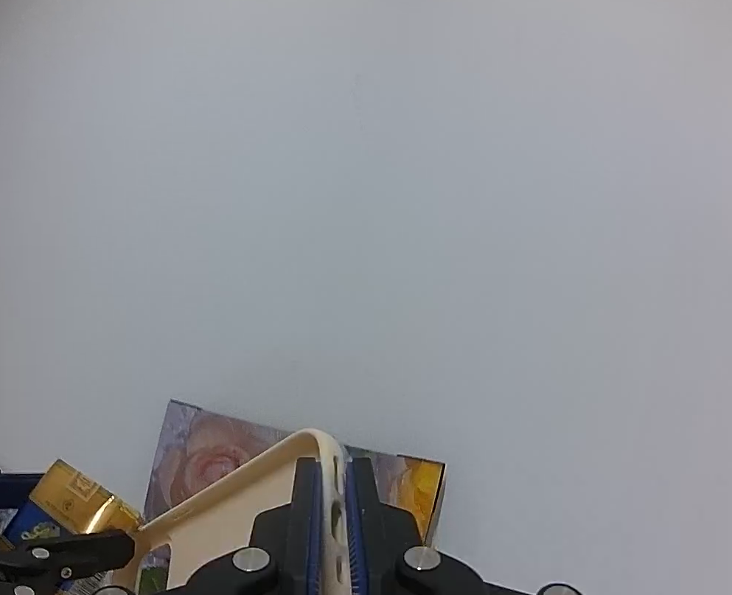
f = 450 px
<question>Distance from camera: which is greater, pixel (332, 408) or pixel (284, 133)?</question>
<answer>Pixel (284, 133).</answer>
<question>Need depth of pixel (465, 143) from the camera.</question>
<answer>0.438 m.</answer>
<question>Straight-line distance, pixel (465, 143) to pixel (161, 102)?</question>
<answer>0.416 m.</answer>
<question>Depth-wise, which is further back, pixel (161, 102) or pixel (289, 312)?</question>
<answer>Pixel (161, 102).</answer>
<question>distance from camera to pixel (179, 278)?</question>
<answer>0.489 m.</answer>
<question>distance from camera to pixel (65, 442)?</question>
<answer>0.496 m.</answer>
